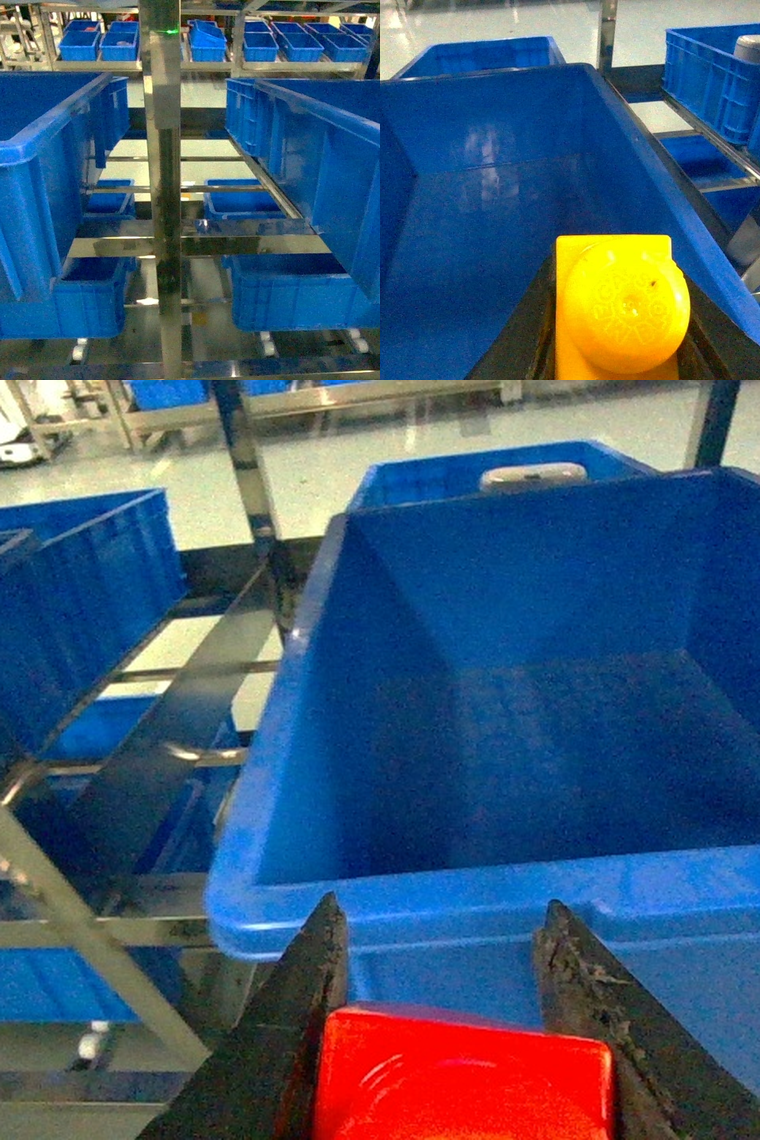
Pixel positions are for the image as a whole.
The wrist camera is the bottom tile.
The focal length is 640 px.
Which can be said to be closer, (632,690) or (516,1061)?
(516,1061)

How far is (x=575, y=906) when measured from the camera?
0.577 ft

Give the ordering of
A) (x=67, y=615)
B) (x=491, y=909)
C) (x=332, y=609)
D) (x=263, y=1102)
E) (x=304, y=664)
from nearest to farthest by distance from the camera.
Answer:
(x=263, y=1102) → (x=491, y=909) → (x=304, y=664) → (x=332, y=609) → (x=67, y=615)

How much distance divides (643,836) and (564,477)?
0.53m

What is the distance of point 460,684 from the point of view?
62.3 centimetres

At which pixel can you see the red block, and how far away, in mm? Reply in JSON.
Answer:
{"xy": [457, 1077], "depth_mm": 66}

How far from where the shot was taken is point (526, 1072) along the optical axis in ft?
0.22

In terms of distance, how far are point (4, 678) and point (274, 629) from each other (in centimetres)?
52.2

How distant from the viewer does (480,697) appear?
603mm

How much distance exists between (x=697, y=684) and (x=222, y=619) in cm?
52.9

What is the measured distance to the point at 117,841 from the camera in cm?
49.6

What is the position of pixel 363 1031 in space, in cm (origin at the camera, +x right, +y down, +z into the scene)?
(-0.2, 3.1, 7.2)

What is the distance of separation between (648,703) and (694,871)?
413 millimetres

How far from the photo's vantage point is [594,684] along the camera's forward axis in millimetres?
592

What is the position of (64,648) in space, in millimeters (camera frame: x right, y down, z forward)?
(-351, -124, 706)

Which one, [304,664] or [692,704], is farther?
[692,704]

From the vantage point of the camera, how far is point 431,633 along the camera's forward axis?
2.145 feet

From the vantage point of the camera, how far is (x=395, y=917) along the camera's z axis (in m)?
0.18
